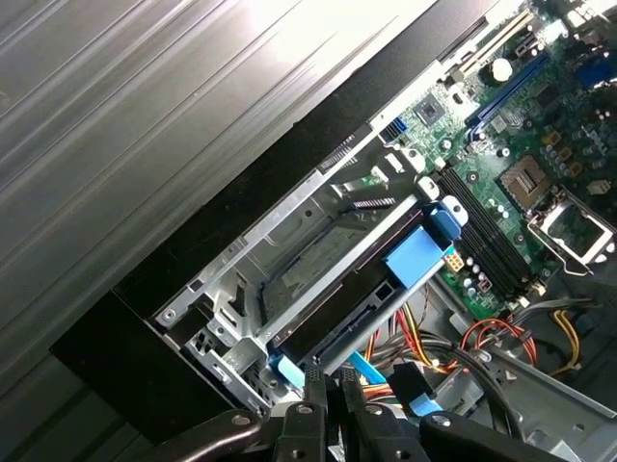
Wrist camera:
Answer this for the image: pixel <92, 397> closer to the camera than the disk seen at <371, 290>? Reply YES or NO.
NO.
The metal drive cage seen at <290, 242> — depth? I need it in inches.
I'd estimate 13.3 inches.
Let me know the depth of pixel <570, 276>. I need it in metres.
Depth: 0.360 metres.
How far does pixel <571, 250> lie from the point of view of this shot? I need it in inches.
Close to 13.6 inches.
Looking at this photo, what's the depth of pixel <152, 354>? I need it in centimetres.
Around 15.7 centimetres.
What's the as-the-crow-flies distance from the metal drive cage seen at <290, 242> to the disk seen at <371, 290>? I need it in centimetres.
Around 15.3 centimetres, point to point.
